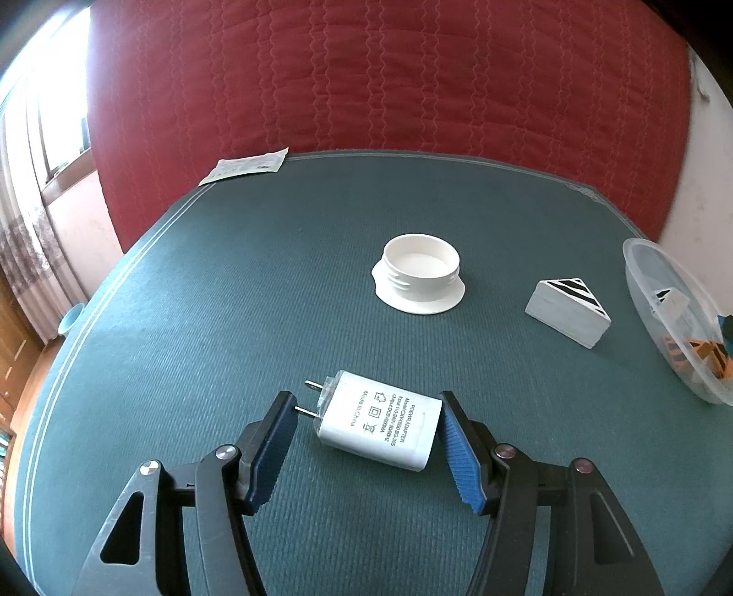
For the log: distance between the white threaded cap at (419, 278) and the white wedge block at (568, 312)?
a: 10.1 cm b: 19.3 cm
a

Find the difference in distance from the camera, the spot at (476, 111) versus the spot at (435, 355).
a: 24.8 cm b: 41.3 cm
a

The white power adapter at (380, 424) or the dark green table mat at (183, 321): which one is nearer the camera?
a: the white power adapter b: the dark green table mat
a

